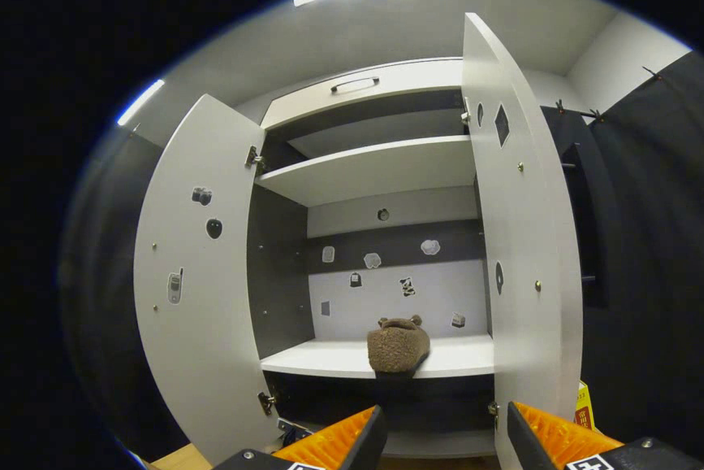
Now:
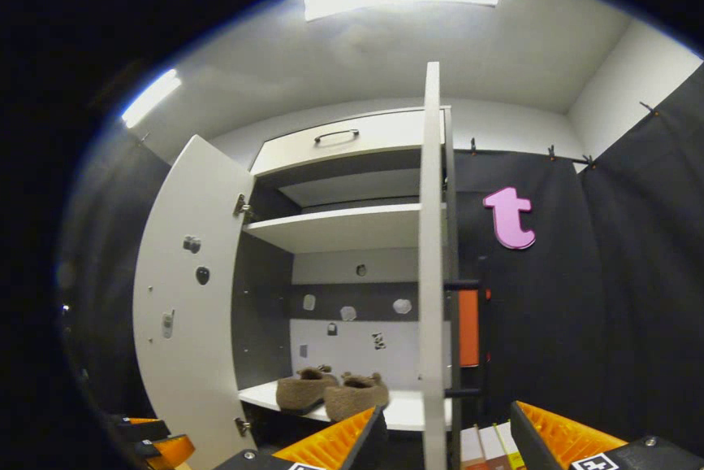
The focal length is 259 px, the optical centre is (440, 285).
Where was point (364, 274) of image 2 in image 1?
[386, 218]
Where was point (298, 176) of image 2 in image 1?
[312, 125]
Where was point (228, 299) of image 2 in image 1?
[243, 253]
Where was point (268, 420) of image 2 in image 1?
[292, 394]
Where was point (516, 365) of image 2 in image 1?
hidden
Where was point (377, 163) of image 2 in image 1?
[400, 106]
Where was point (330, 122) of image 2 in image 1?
[345, 75]
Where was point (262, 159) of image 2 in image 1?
[272, 114]
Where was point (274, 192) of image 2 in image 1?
[284, 145]
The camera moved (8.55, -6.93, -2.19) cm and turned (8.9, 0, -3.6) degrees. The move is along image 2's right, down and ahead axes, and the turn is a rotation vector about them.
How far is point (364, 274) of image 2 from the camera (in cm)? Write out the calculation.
Same point in image 1: (386, 218)
Lens distortion: too large to triangulate
Depth ≈ 77.4 cm
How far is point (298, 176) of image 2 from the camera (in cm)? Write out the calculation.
Same point in image 1: (312, 125)
Lens distortion: too large to triangulate
Depth ≈ 55.4 cm
